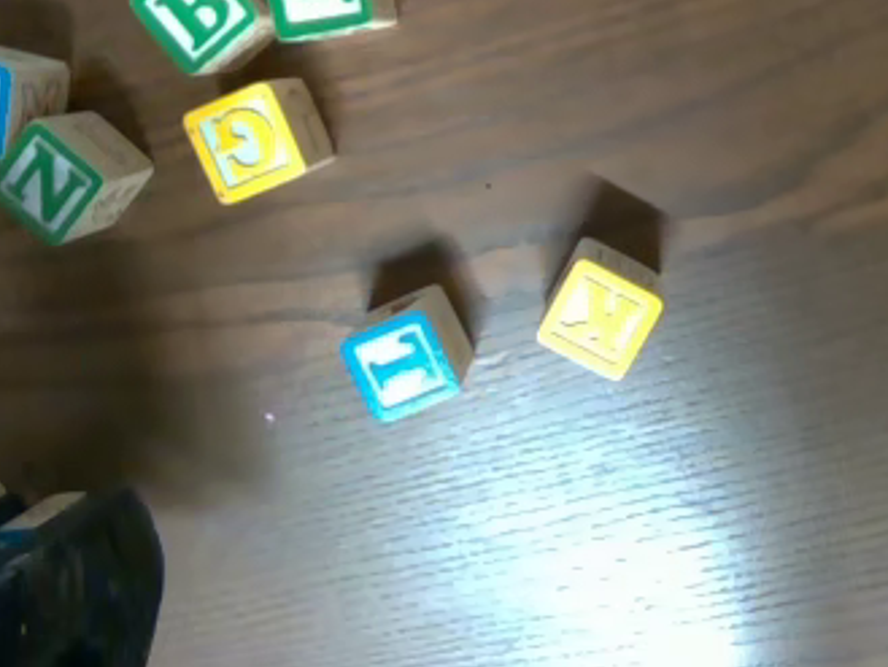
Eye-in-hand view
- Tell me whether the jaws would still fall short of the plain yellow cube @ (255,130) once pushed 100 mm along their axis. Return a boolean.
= true
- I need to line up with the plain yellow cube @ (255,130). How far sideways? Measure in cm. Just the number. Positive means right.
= -9.8
